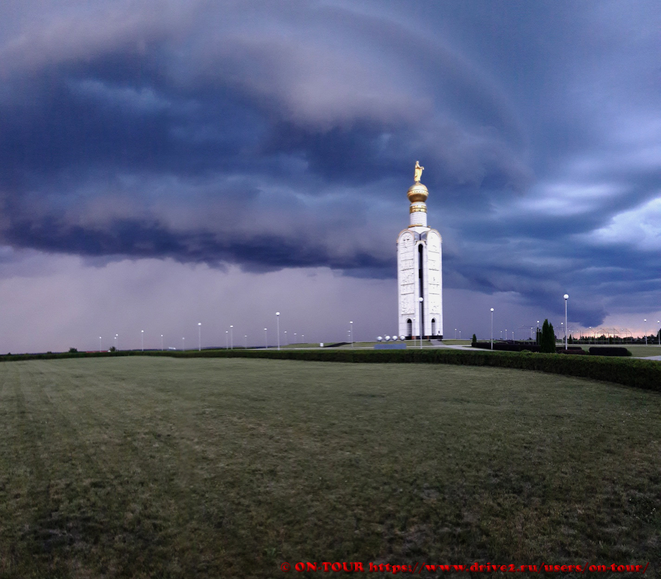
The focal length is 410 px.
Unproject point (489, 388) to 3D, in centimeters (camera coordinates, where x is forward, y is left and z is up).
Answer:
(1270, -496, -309)

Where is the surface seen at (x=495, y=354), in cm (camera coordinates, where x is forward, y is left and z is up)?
(2006, -813, -319)

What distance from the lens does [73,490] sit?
5.45 m

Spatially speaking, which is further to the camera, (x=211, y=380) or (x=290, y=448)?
(x=211, y=380)

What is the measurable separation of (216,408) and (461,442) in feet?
19.7

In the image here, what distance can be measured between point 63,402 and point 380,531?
11.1m

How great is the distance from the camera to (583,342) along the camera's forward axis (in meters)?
55.0

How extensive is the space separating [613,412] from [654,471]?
12.2ft

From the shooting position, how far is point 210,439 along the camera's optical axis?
7438 millimetres

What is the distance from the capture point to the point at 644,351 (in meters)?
31.1

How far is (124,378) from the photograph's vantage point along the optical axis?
18297 millimetres

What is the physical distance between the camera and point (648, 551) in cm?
417

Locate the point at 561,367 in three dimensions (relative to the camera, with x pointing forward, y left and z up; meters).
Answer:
(16.20, -9.19, -3.11)

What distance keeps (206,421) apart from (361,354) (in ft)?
58.2

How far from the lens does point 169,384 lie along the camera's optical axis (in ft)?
50.1

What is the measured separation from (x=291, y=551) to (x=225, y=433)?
3978mm

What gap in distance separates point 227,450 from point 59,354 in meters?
50.4

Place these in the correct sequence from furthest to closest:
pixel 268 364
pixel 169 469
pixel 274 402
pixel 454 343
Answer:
pixel 454 343 > pixel 268 364 > pixel 274 402 > pixel 169 469

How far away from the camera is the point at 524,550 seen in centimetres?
420

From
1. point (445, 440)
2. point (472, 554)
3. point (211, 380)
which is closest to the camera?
point (472, 554)

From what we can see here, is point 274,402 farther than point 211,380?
No

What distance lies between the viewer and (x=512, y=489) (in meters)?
5.39

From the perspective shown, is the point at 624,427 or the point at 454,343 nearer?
the point at 624,427
